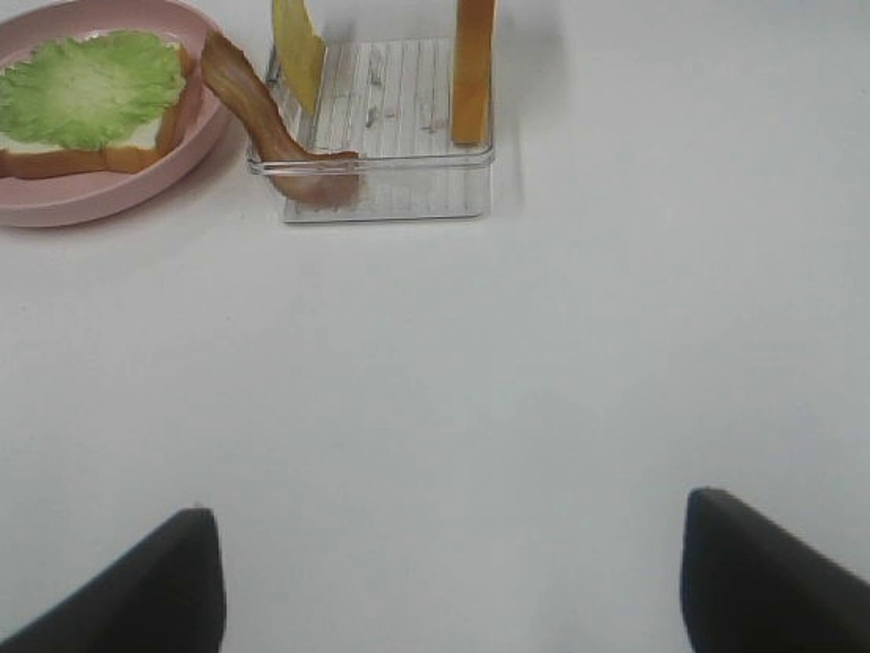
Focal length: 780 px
Please estimate the fingertips' distance from the plate seen at (x=65, y=200). Measure in cm. No need to be exact. Tell me briefly.
The plate seen at (x=65, y=200) is 39 cm away.
